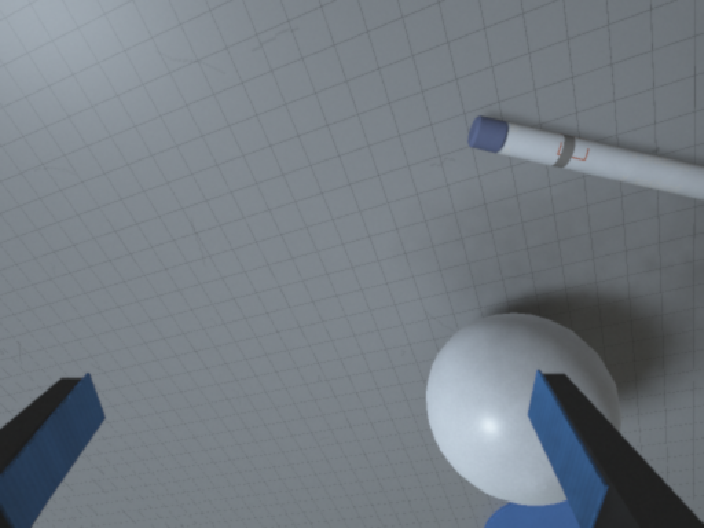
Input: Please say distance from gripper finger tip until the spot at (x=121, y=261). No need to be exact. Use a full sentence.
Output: The gap between the jaw tips and the spot at (x=121, y=261) is about 14 centimetres.
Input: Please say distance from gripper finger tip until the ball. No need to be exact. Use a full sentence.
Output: The gap between the jaw tips and the ball is about 7 centimetres.
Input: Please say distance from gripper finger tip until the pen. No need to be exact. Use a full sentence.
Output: The gap between the jaw tips and the pen is about 11 centimetres.
